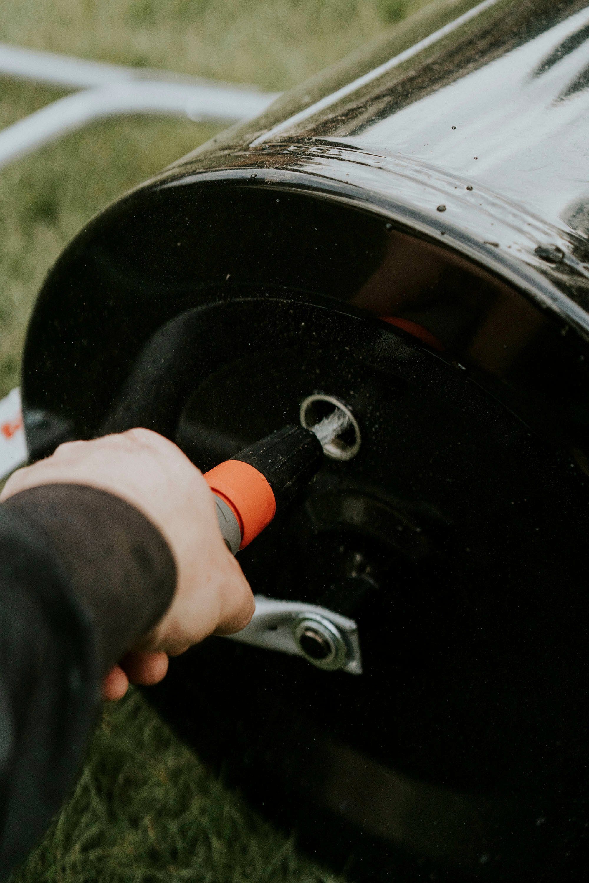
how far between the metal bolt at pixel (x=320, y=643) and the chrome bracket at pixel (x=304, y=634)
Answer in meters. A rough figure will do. The distance is about 0.01 meters.
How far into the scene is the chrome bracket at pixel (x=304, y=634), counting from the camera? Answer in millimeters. I'd say 646 millimeters.
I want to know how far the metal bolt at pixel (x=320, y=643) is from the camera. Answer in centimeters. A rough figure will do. Its depth is about 64 centimeters.
